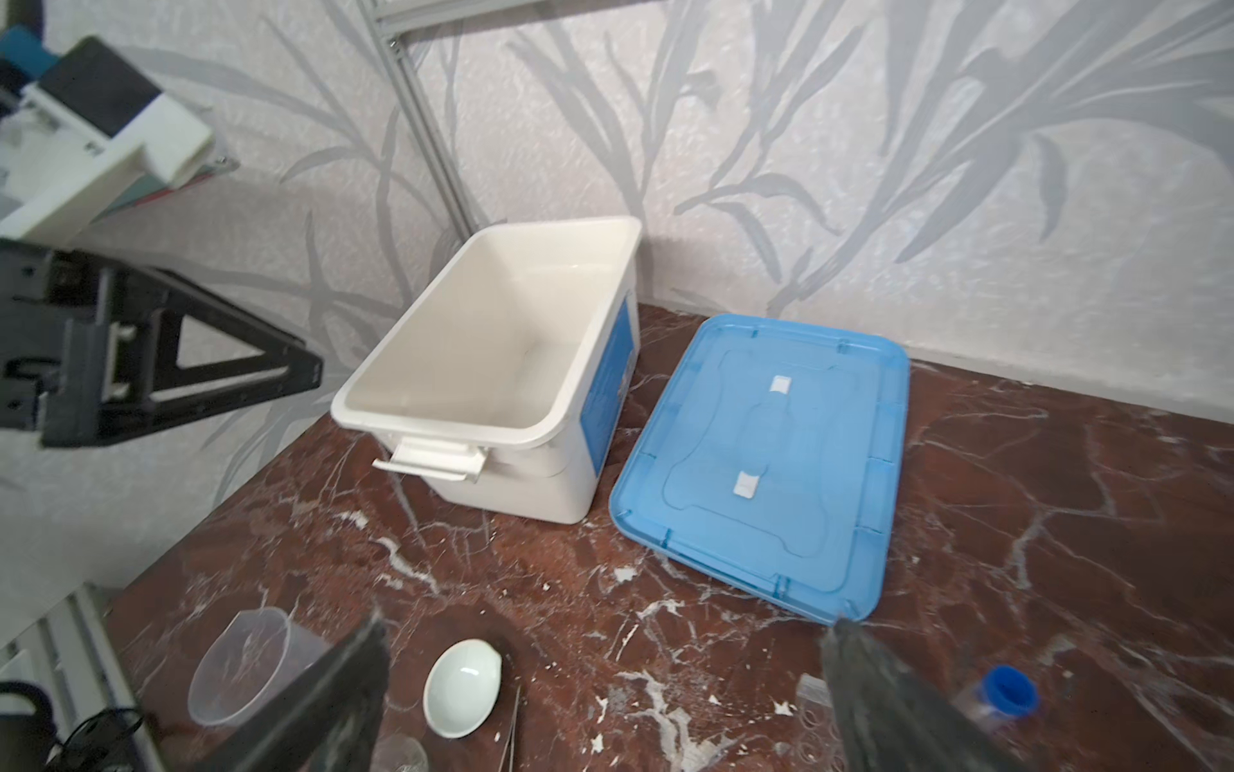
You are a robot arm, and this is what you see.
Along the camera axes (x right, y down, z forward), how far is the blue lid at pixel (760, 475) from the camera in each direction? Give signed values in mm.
(164, 84, 447)

